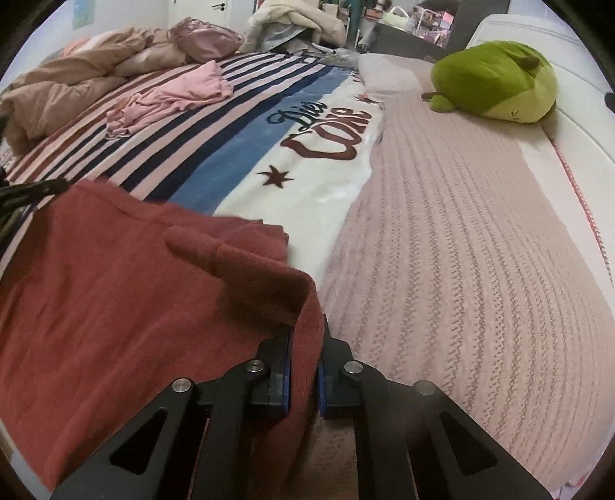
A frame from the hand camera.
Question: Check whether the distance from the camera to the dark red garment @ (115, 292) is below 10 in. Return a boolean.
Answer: true

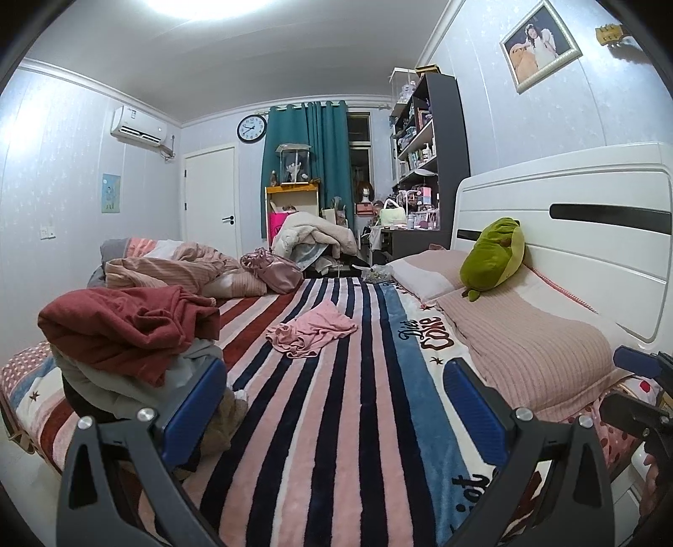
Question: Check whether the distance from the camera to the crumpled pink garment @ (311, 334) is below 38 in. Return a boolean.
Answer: true

